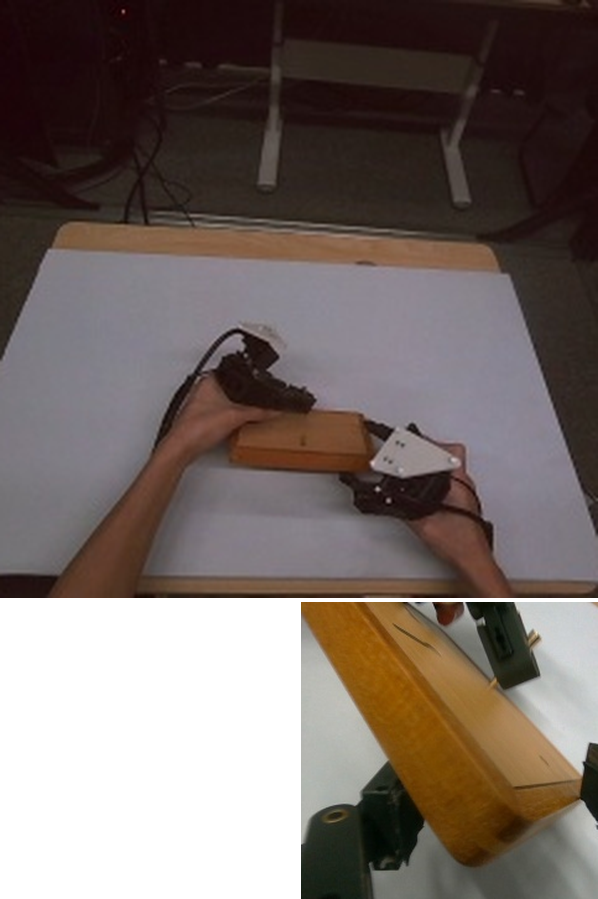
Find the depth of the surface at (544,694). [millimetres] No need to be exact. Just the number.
219
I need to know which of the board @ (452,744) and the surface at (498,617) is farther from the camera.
surface at (498,617)
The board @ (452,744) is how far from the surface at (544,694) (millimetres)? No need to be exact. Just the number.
192
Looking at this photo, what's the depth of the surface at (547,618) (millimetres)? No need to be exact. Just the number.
314
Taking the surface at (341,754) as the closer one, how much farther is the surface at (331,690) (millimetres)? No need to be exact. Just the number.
28
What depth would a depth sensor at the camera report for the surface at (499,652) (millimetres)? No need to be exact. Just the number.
146
